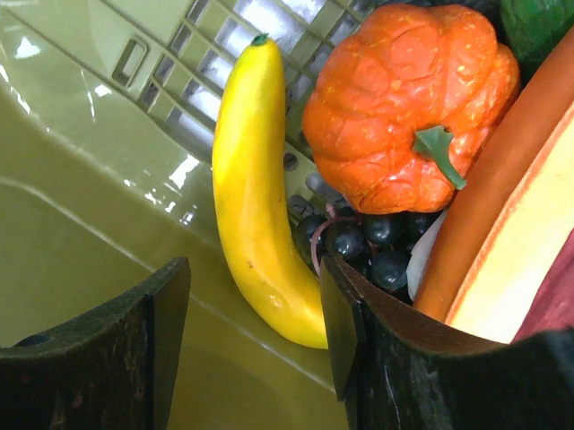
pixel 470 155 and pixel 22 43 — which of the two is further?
pixel 22 43

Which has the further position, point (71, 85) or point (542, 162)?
point (71, 85)

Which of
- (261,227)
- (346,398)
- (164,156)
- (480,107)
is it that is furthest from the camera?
(164,156)

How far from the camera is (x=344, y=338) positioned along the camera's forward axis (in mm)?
106

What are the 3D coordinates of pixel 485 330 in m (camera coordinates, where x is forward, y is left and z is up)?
(0.137, -0.069, -0.040)

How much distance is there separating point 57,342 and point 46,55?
0.577 ft

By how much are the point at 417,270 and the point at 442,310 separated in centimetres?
2.8

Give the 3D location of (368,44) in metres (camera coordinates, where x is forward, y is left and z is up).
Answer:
(0.129, -0.027, 0.056)

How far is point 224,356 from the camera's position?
7.06 inches

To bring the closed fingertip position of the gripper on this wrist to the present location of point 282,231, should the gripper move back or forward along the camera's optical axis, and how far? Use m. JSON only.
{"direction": "forward", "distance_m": 0.039}

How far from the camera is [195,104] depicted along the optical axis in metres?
0.193

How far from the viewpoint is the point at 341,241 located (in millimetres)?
178

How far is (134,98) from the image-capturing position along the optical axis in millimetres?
195

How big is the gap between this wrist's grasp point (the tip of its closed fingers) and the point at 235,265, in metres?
0.040

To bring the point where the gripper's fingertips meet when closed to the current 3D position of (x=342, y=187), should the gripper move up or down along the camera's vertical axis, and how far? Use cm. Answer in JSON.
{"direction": "up", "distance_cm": 3.0}

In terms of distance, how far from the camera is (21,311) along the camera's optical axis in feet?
0.448

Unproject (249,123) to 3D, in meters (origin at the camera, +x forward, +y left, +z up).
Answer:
(0.155, 0.015, 0.037)

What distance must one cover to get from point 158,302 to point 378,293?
0.060 metres

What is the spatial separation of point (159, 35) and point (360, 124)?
0.368 feet

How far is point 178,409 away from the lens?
0.148 meters

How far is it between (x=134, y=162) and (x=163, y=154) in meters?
0.018

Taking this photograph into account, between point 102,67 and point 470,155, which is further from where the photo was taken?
point 102,67

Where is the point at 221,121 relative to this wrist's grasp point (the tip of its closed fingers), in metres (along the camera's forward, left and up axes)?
(0.010, 0.015, 0.058)

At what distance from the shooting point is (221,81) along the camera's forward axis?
18.8cm

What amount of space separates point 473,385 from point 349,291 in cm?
5.9

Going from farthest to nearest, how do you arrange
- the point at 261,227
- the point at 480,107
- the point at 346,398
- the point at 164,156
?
the point at 164,156
the point at 261,227
the point at 480,107
the point at 346,398

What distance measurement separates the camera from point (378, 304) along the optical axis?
3.77 inches
